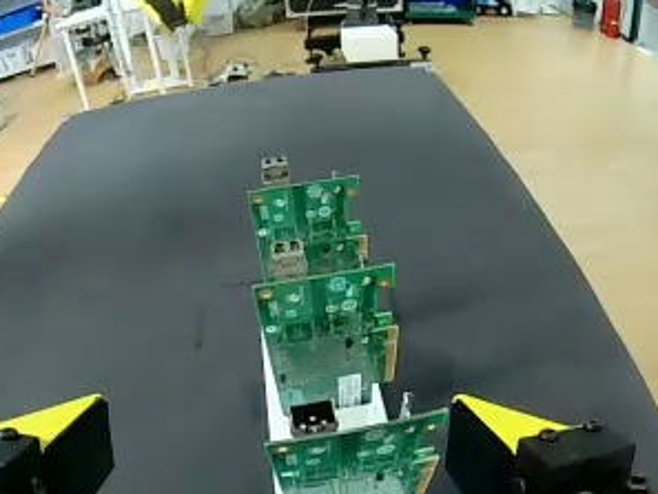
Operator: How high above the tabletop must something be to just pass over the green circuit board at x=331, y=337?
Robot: 0.136 meters.
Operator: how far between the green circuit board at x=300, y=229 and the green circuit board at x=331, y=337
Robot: 0.073 meters.
